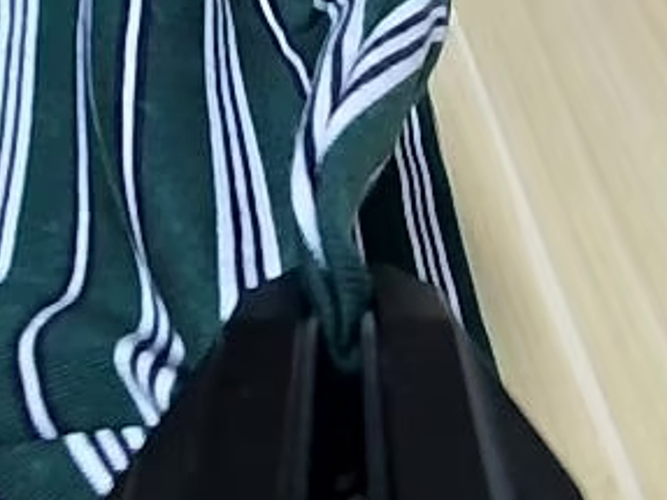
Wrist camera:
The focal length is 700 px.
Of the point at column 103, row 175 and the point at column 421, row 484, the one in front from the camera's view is the point at column 421, row 484.
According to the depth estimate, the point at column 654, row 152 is 22.9 cm from the camera.
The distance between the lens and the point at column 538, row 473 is 6.3 cm.
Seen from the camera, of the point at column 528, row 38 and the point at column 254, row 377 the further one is the point at column 528, row 38.
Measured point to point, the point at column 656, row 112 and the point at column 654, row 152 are 1.7 cm apart.
